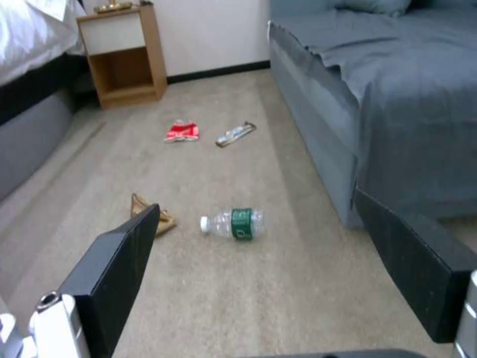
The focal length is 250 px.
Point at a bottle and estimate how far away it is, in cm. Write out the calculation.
Position in the image: (242, 224)
Edges: (200, 224), (264, 224)
Span in the image = 264 − 200 = 64 px
True span ≈ 17.6 cm
Depth = focal length × true span ÷ span in the image = 250 × 17.6 ÷ 64 = 68.8 cm
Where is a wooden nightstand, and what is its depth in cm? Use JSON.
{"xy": [121, 40], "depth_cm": 150.8}
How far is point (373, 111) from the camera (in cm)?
45.9
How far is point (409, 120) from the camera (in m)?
0.462
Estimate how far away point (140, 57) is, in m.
1.837
